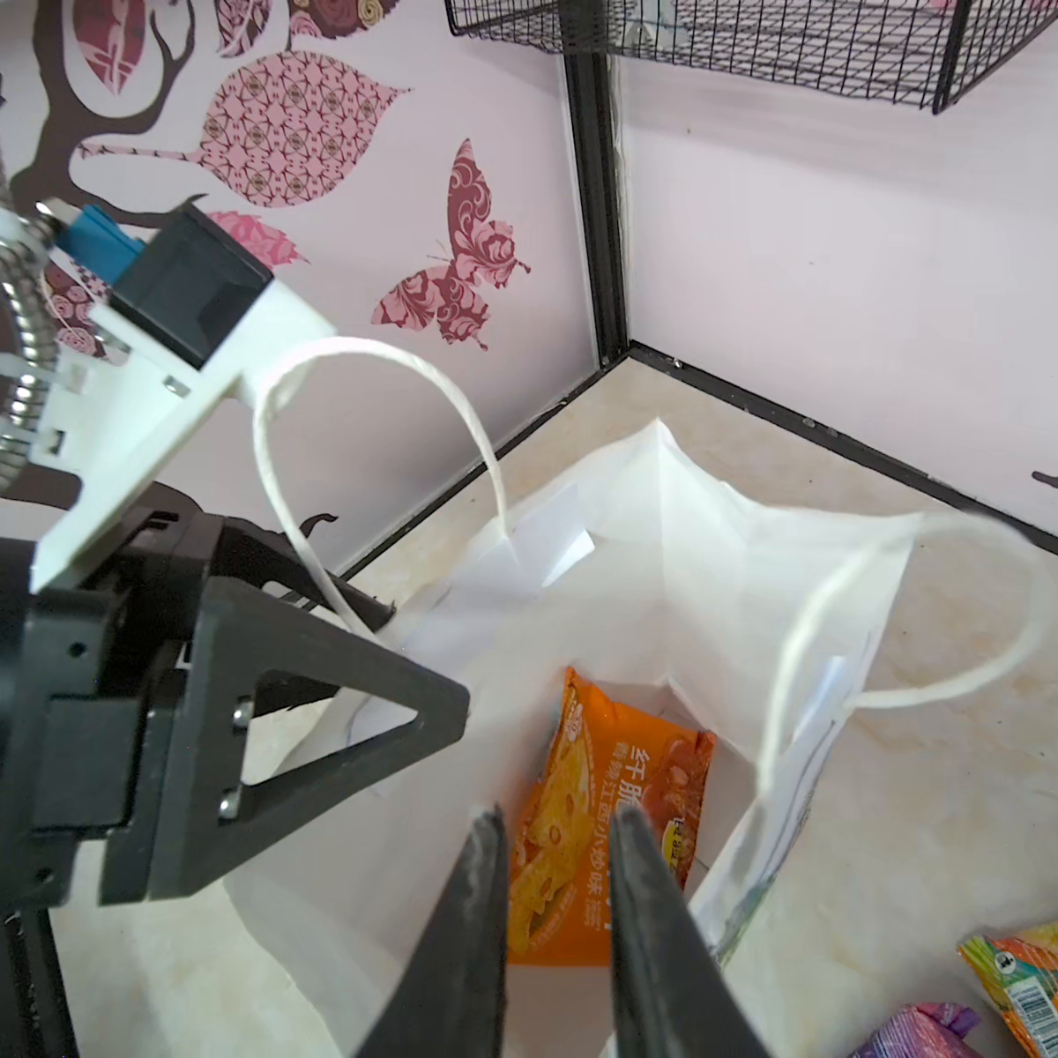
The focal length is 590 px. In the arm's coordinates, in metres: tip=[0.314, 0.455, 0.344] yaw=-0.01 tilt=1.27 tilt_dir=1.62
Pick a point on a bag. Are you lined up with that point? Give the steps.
Bag: at (647, 549)
Where the gripper would land if lowered straight down: below the picture
Offset right in the picture ≈ 0.028 m
Offset up in the picture ≈ 0.151 m
Picture right, in the arm's axes = (cos(yaw), sin(yaw)) = (cos(-0.01), sin(-0.01)) = (1.000, -0.010)
Picture up, in the arm's axes = (-sin(yaw), cos(yaw)) = (0.010, 1.000)
Move = offset right · picture right + offset up · picture up = 0.028 · (1.000, -0.010) + 0.151 · (0.010, 1.000) = (0.030, 0.151) m
Target = tip + move = (0.314, 0.455) + (0.030, 0.151) = (0.344, 0.606) m
Distance to move = √(0.030² + 0.151²) = 0.154 m
Lined up (within 0.02 m)? 0.154 ≥ 0.02, so no
